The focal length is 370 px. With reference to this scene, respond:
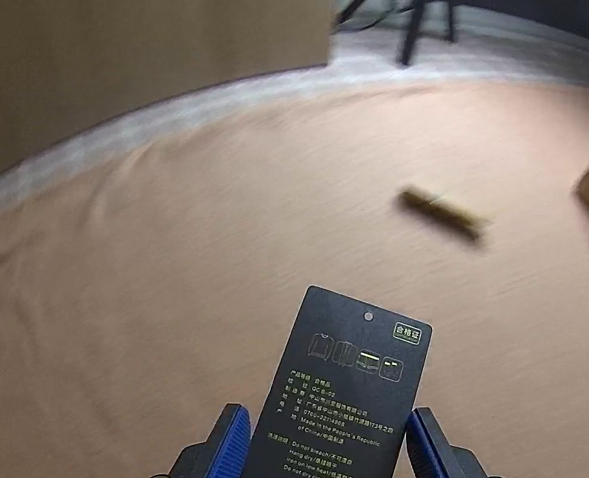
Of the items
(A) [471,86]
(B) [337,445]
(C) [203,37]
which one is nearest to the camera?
(B) [337,445]

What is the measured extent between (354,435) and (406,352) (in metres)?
0.033

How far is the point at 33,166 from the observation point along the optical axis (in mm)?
258

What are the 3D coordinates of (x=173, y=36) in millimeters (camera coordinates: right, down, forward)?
(-102, -175, 269)

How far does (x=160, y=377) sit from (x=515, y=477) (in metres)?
0.189

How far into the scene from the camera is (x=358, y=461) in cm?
10.1

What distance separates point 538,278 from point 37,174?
382mm

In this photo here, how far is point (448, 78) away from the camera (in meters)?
0.357

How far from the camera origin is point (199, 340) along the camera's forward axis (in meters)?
0.176

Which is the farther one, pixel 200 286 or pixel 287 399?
pixel 200 286

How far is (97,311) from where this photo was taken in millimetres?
182

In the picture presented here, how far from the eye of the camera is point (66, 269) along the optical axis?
0.647 ft

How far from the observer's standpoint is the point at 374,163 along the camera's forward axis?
0.256 metres

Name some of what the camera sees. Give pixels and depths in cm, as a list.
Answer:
- black clothing tag [344, 405]: 11.0 cm

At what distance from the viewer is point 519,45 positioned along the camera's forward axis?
1.638ft

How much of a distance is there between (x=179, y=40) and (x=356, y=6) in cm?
26.8

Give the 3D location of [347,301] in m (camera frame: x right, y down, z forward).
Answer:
(0.018, 0.021, 0.127)

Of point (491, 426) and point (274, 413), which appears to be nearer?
point (274, 413)
